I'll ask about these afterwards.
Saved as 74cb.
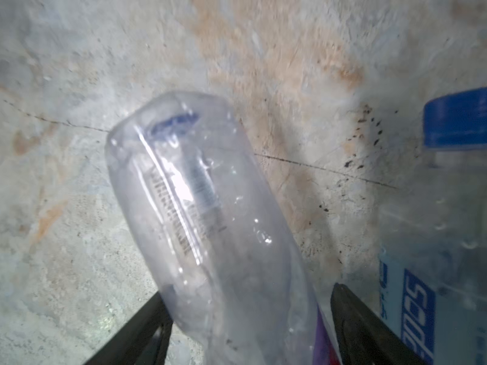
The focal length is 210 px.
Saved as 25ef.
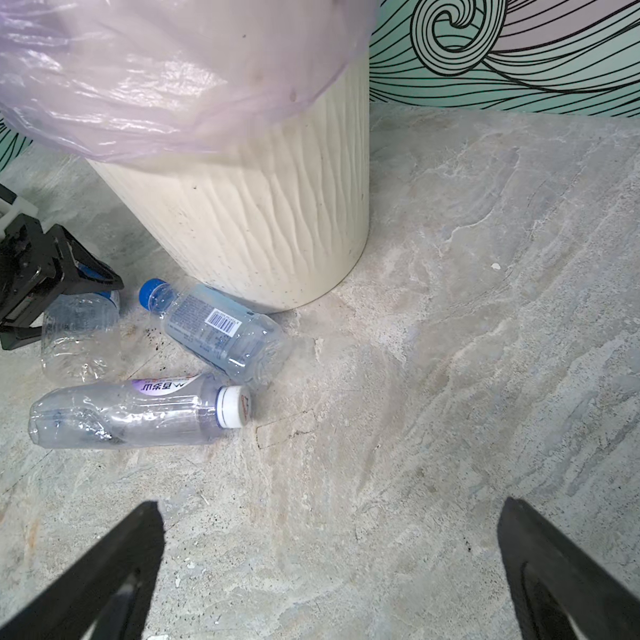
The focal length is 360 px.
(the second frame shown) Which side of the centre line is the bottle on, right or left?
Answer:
Left.
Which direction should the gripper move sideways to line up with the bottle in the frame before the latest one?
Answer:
Right.
